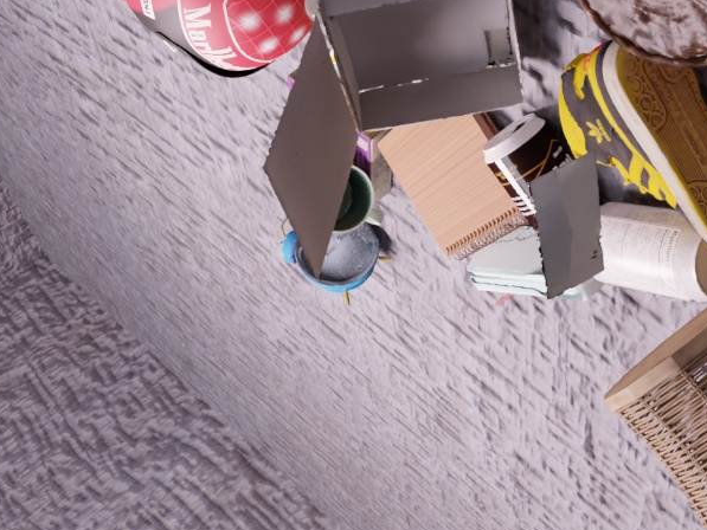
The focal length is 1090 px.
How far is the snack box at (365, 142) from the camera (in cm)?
136.5
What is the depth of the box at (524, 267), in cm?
117.2
